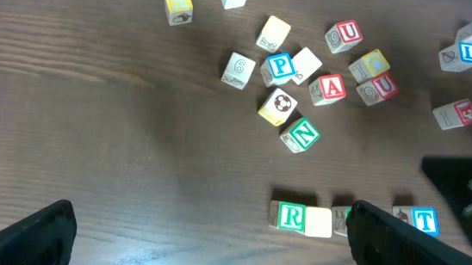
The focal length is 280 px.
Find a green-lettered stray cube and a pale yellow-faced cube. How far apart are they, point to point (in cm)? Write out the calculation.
Green-lettered stray cube: pixel (299, 136), depth ≈ 32.1 cm
Pale yellow-faced cube: pixel (178, 6), depth ≈ 34.0 cm
Gap across the image ≈ 21.1 cm
Depth gap = 34.0 − 32.1 = 1.9 cm
Total distance = √(gap across the image² + depth gap²) = √(21.1² + 1.9²) = 21.2 cm
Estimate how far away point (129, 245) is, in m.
0.301
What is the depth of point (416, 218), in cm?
31.5
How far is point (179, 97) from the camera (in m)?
0.345
